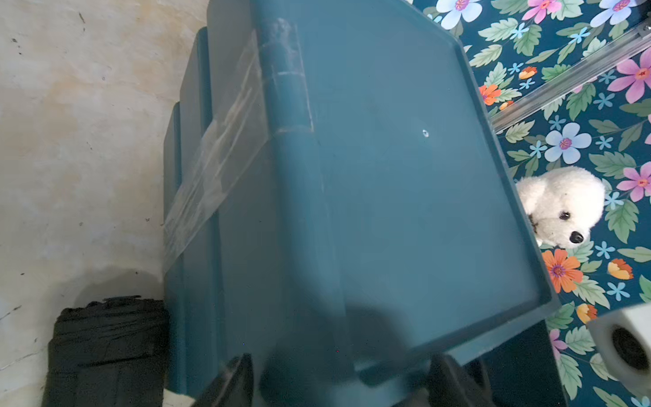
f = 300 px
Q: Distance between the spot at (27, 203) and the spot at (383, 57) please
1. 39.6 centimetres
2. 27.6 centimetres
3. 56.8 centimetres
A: 2
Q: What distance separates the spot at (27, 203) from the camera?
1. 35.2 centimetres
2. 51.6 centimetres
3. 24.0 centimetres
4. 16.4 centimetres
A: 3
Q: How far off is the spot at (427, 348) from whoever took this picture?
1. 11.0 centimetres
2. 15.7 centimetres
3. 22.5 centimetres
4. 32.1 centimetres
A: 1
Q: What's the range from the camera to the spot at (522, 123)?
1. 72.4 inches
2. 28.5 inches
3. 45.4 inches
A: 2
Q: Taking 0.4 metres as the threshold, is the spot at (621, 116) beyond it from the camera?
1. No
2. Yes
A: 2
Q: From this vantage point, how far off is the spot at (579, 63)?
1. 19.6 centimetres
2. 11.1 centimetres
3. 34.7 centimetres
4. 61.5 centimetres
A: 4
